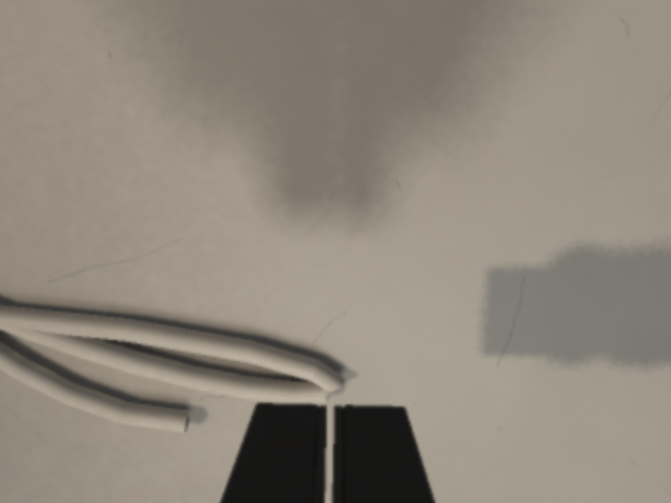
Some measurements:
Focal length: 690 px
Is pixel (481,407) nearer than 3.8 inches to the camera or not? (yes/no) No.
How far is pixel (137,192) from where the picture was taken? Roughly 5.7 inches.
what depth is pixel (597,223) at Roughly 5.7 inches.
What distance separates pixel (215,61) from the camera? Roughly 5.3 inches.
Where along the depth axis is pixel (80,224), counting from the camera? Roughly 5.8 inches.
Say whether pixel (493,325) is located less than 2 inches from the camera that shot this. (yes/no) No.
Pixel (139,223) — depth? Roughly 5.8 inches.
